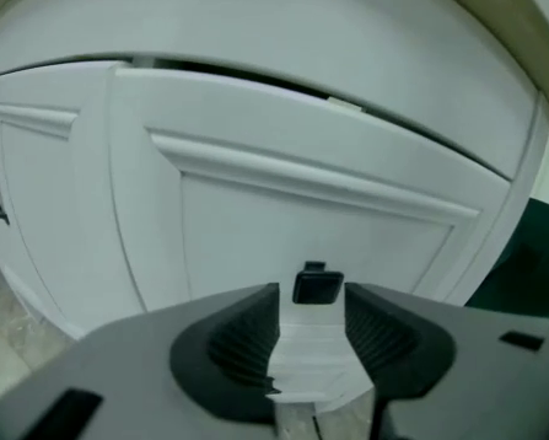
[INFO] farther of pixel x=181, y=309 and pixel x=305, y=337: pixel x=305, y=337
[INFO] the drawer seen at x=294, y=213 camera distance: 10cm
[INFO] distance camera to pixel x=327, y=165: 9cm
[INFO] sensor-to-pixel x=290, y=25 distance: 6cm
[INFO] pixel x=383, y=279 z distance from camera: 12cm
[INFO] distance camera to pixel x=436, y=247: 11cm
